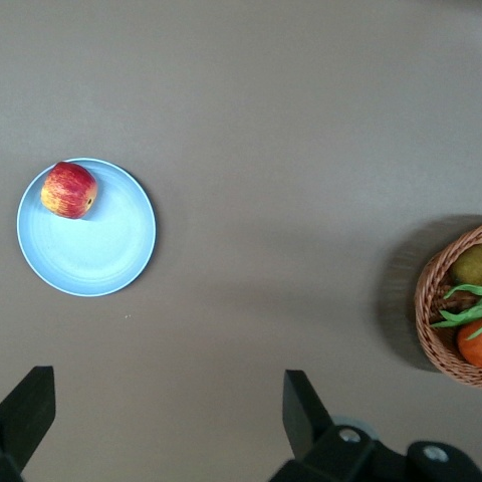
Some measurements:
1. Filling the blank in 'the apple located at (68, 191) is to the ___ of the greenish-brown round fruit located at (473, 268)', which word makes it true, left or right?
left
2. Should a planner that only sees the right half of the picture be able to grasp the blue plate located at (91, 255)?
no
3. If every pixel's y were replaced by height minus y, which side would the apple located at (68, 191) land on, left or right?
left
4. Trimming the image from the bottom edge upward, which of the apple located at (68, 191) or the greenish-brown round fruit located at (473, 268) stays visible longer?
the apple
